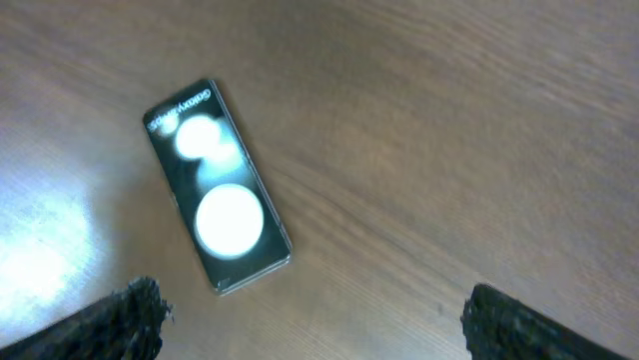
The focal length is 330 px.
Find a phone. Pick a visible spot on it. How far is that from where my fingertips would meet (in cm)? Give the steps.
Where the fingertips would meet: at (315, 298), depth ≈ 9.5 cm
Phone: at (241, 239), depth ≈ 25.4 cm
Ahead = object depth − fingertip depth = 25.4 − 9.5 = 15.9 cm
Right of the fingertips ≈ -5.9 cm
Down from the fingertips ≈ 1.2 cm
Straight-line distance = √(ahead² + right² + down²) = √(15.9² + (-5.9)² + 1.2²) = 17.0 cm
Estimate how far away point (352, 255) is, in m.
0.244
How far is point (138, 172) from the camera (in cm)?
28.1
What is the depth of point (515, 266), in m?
0.226
